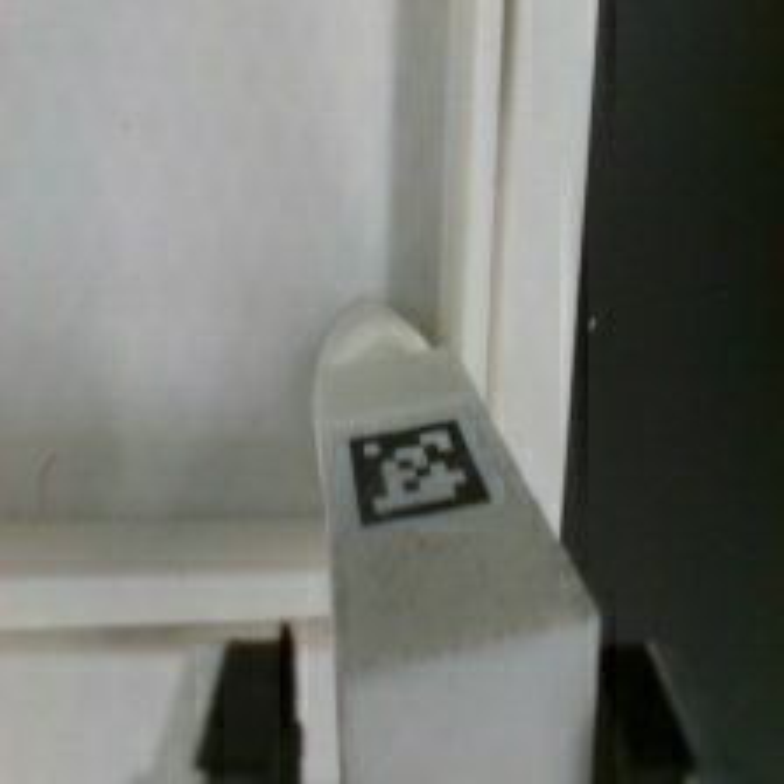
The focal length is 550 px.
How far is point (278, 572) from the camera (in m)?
0.130
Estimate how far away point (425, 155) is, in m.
0.156
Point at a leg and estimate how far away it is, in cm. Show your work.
Pixel: (439, 579)
Edges: (331, 555), (554, 538)
Size in the image = sqrt((554 - 331)^2 + (555 - 538)^2) = 224 px
Physical size ≈ 3.1 cm
Distance = focal length * physical size / size in the image = 550 * 3.1 / 224 = 7.6 cm
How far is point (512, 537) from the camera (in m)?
0.076
